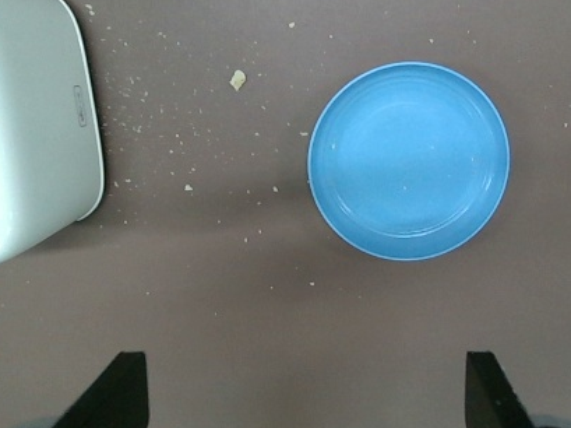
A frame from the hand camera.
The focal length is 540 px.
<question>On which side should I place a label so it stays clear of the white toaster, right or left?</question>
<answer>right</answer>
<question>If the camera pans left, does the white toaster leave the frame earlier or later than whatever is at the centre right now?</question>
<answer>later</answer>
